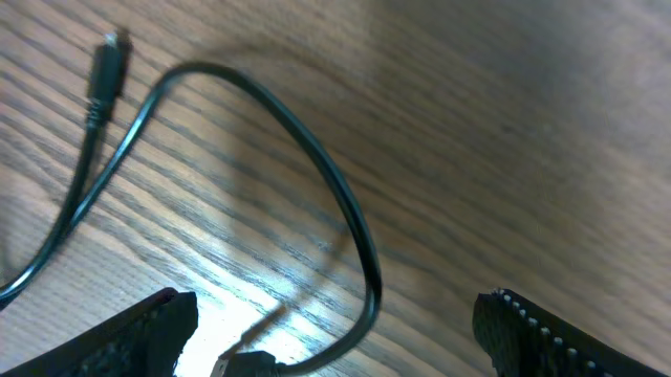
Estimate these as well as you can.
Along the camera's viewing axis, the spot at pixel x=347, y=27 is 14.0 cm out.
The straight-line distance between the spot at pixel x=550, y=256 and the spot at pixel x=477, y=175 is 4.9 cm.
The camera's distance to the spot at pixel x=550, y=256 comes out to 14.9 cm.
